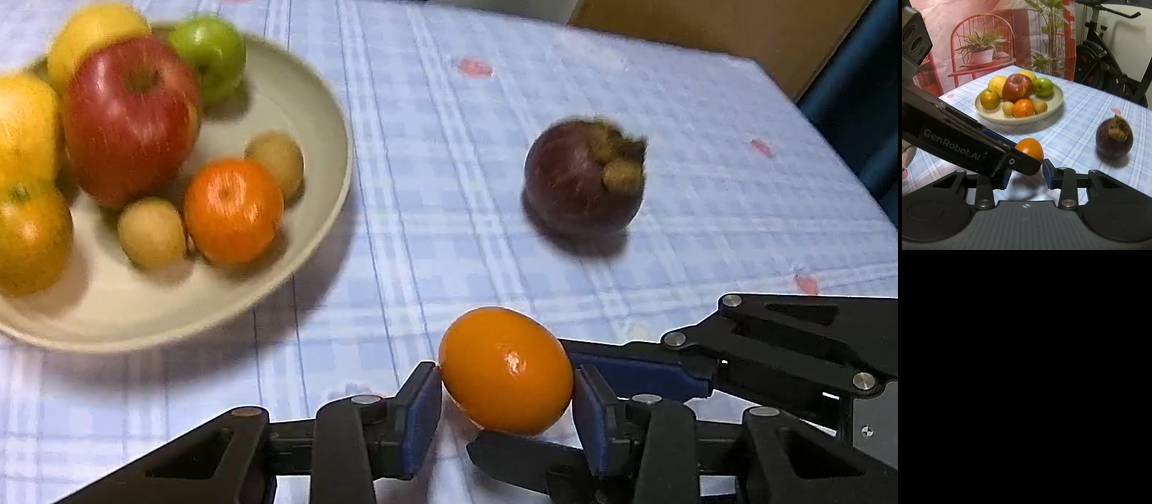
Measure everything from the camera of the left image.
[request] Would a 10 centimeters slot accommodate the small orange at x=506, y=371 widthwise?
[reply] Yes
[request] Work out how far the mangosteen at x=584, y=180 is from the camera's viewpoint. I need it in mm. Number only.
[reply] 236
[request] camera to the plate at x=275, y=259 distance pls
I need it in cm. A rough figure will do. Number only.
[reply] 19
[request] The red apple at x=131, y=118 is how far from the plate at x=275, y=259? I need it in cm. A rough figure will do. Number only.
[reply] 8
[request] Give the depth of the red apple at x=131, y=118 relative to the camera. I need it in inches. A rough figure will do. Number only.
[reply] 6
